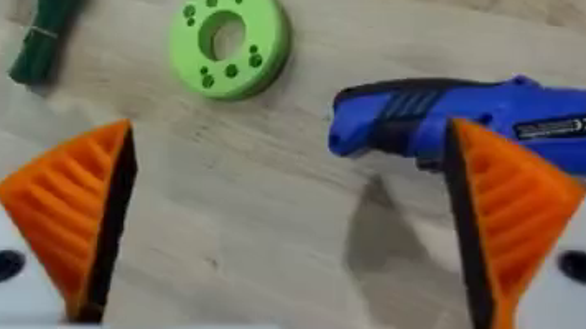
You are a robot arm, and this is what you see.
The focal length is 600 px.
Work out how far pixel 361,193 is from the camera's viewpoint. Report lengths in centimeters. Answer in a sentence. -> From the lens, pixel 361,193 is about 39.5 cm away.
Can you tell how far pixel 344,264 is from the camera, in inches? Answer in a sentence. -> Relative to the camera, pixel 344,264 sits at a depth of 15.5 in.
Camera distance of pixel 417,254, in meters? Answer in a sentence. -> The z-distance from the camera to pixel 417,254 is 0.378 m.
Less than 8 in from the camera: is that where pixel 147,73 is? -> no
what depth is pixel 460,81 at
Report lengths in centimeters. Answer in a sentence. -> Seen from the camera, pixel 460,81 lies at a depth of 35.5 cm.
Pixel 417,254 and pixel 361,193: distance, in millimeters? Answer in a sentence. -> Pixel 417,254 and pixel 361,193 are 51 mm apart.
